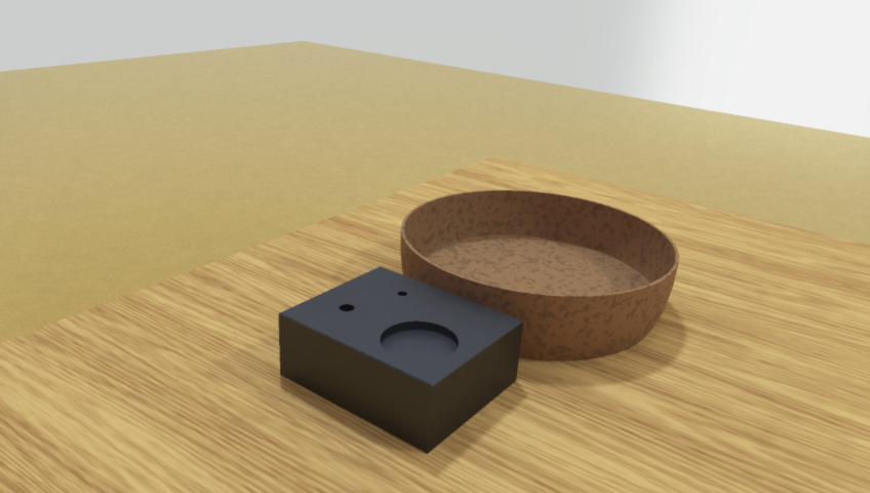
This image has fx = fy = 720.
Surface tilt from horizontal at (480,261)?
0°.
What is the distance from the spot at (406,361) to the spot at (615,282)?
0.172 m.
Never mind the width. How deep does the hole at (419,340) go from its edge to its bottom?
0.003 m.
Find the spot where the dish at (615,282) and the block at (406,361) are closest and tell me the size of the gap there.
0.005 m.
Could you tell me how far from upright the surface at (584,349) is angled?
18°.
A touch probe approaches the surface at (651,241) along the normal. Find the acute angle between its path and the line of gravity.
88°.
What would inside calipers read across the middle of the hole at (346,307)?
0.007 m.
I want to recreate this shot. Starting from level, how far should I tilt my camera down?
23°.
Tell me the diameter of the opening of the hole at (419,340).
0.032 m.
